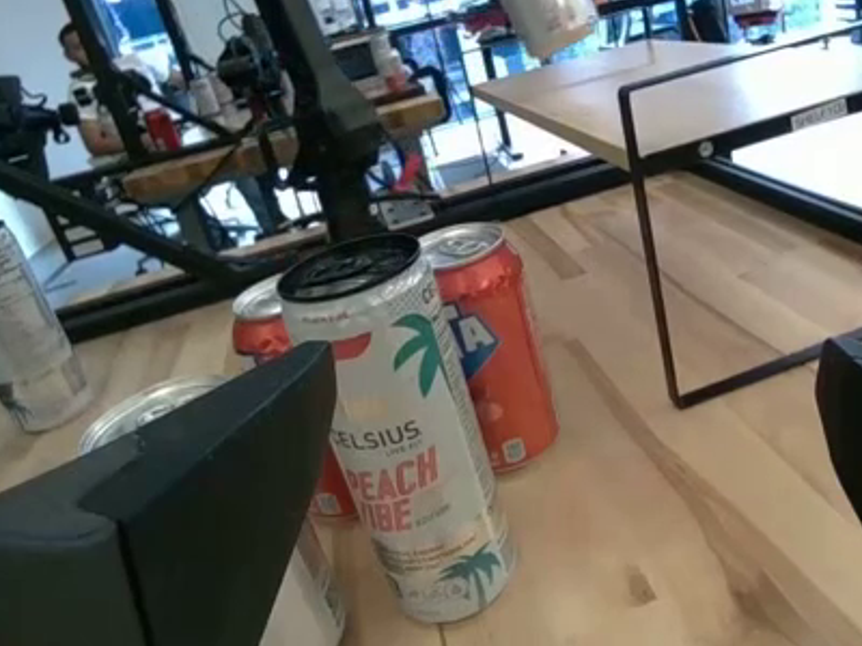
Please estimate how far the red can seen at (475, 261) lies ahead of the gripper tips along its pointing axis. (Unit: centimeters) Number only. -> 21.3
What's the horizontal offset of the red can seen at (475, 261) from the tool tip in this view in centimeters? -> 3.3 left
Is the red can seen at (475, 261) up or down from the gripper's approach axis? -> down
